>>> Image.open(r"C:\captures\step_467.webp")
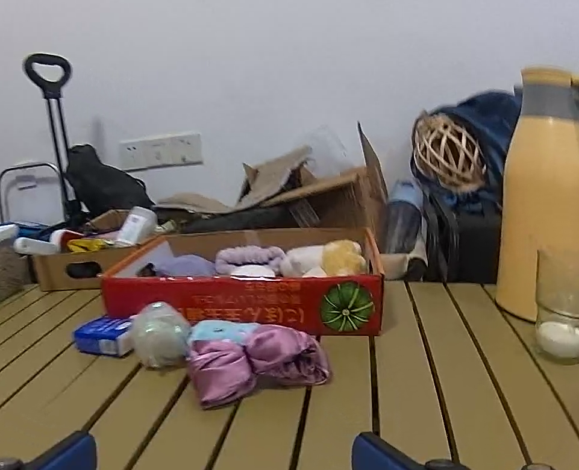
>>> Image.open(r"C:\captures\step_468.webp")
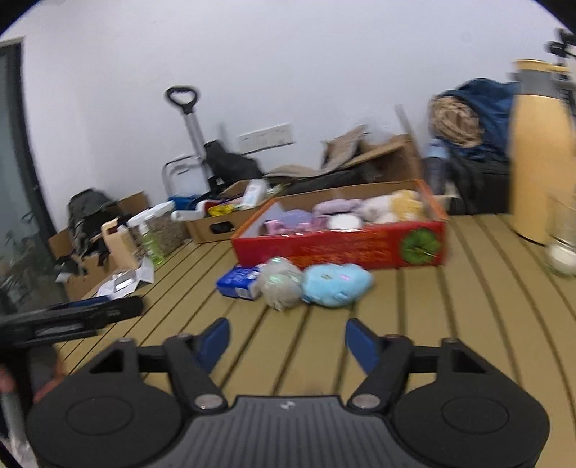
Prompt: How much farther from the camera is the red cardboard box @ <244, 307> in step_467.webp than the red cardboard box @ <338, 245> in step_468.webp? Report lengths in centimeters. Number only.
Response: 11.2

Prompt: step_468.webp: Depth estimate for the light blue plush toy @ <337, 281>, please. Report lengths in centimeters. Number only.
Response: 32.4

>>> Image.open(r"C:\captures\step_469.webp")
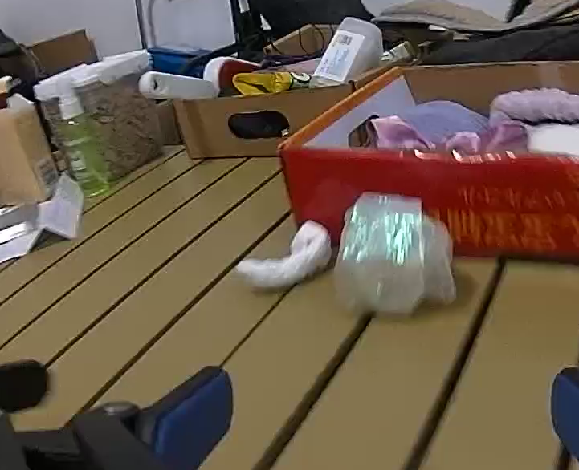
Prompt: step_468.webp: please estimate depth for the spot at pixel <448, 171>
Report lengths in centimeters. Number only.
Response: 57.0

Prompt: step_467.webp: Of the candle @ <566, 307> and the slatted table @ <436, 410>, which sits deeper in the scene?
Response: candle

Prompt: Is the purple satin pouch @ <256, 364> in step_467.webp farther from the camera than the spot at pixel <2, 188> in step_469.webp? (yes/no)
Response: no

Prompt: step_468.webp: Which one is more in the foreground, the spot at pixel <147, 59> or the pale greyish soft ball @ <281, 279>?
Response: pale greyish soft ball @ <281, 279>

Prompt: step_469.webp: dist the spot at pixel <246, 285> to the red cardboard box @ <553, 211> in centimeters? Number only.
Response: 19.3

